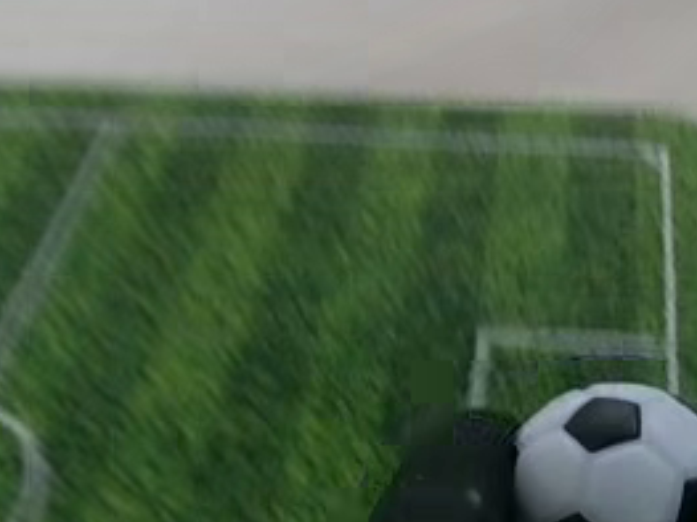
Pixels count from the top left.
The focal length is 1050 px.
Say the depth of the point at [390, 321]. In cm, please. Roughly 16.5cm.
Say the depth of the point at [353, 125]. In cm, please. Roughly 20.5cm.
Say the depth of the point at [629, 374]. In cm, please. Roughly 15.1cm.
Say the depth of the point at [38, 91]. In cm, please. Roughly 22.6cm.
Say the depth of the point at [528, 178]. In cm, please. Roughly 18.7cm.
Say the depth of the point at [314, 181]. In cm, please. Roughly 19.4cm.
